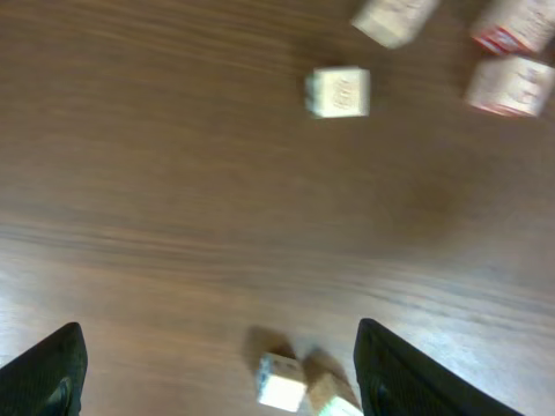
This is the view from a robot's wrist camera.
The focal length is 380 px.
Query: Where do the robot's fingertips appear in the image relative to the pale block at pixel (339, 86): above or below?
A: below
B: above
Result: A
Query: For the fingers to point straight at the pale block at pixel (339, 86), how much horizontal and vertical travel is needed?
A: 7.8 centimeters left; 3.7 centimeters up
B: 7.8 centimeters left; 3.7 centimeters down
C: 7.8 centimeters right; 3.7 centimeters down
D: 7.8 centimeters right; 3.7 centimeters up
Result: D
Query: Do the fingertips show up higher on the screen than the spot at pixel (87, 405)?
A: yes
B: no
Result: A
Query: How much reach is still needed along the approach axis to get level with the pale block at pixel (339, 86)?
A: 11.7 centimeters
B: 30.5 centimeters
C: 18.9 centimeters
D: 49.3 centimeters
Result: C
